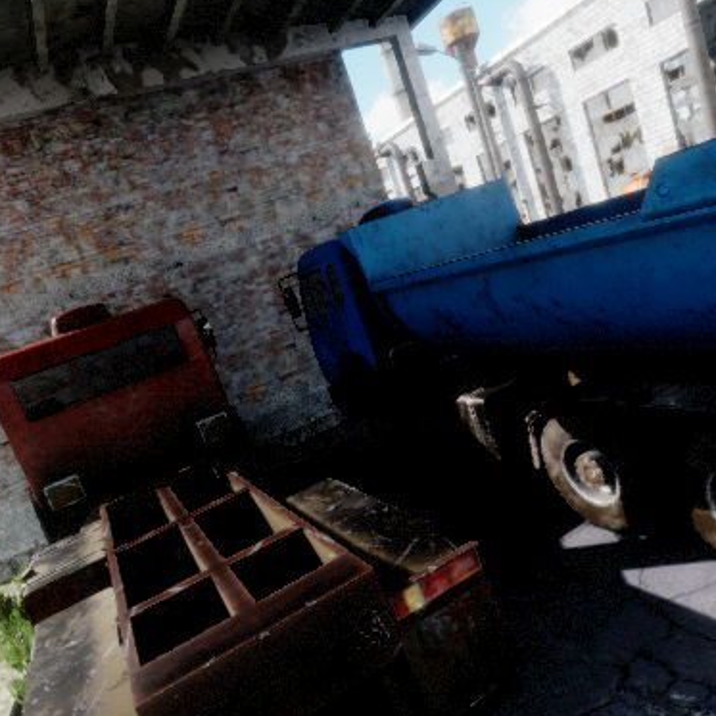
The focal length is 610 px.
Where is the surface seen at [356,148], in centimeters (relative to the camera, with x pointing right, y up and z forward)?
(-6, 473, 1424)

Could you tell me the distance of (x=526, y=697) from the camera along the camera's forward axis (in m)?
4.34

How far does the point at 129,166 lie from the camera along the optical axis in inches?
479

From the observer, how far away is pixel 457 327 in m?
7.46

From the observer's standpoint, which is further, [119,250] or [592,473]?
[119,250]

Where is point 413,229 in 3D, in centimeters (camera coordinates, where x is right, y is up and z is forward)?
(78, 180, 881)

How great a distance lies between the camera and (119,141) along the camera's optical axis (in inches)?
476

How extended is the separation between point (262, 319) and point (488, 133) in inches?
671

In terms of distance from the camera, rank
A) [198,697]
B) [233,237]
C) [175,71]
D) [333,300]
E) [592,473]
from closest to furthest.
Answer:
[198,697] → [592,473] → [333,300] → [175,71] → [233,237]

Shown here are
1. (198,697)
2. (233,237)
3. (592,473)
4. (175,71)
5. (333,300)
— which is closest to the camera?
(198,697)

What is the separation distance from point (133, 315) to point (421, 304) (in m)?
4.03

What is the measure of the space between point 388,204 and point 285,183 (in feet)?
14.7

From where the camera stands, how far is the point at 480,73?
37059mm

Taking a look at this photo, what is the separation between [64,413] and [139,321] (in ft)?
5.21

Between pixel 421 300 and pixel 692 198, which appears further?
pixel 421 300

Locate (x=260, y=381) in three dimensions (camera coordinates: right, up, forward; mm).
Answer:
(-2132, -524, 13226)

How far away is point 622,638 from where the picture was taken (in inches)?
181

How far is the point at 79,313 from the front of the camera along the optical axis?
28.3ft

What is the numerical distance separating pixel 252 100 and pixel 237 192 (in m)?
1.99

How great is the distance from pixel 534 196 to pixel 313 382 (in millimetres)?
27863

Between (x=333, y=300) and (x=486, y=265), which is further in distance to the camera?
(x=333, y=300)

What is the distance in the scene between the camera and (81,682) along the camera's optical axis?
3.74m

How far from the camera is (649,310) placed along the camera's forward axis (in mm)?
5009
